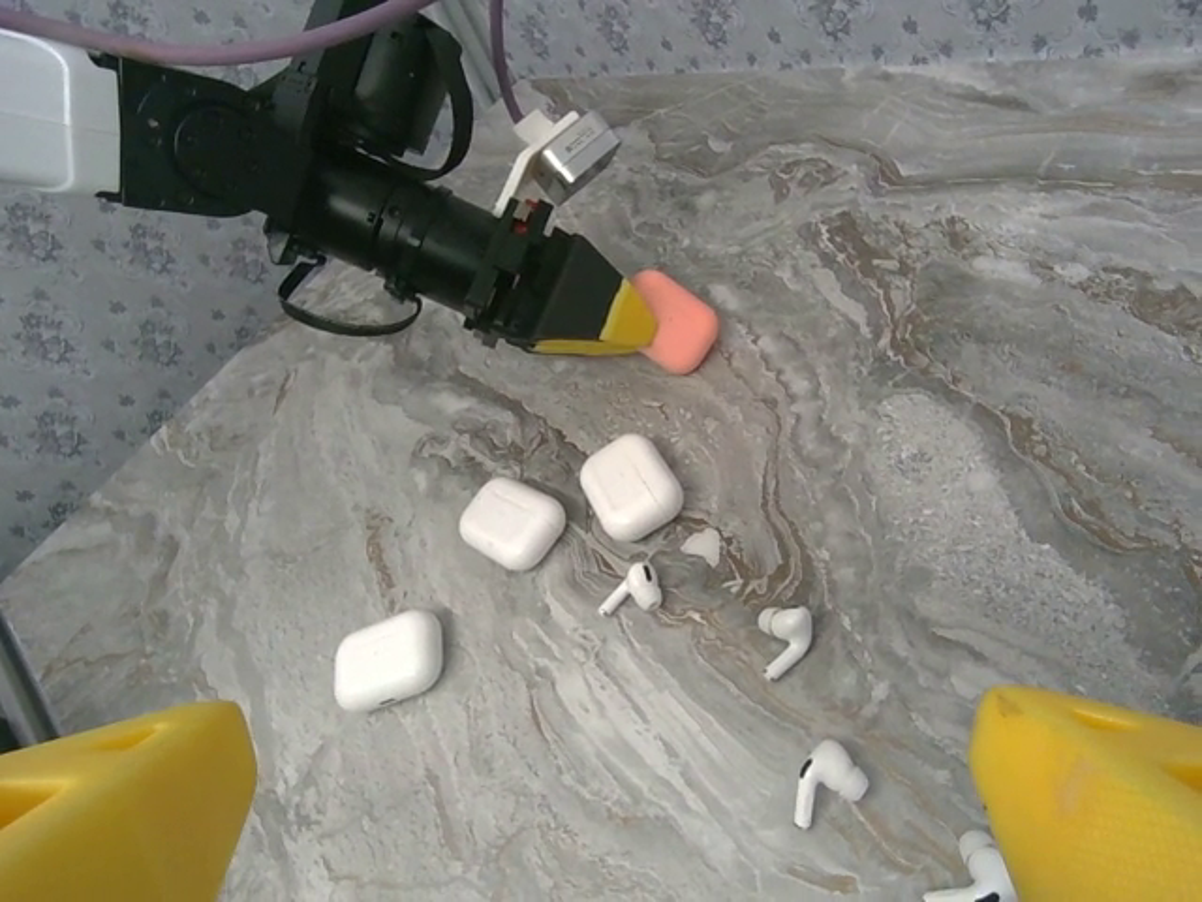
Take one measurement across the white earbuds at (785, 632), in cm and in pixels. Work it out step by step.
Real size ≈ 2.5 cm
Opposite edges: (785, 609), (785, 671)
Apparent size = 671 − 609 = 62 px
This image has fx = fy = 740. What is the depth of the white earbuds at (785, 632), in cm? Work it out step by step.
Distance from the camera = focal length × real size ÷ apparent size = 740 × 2.5 ÷ 62 = 29.8 cm
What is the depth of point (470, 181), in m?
0.71
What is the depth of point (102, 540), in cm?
57.4
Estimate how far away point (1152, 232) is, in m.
0.37
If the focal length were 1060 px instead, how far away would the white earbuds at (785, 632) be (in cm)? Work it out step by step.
Distance from the camera = focal length × real size ÷ apparent size = 1060 × 2.5 ÷ 62 = 42.7 cm
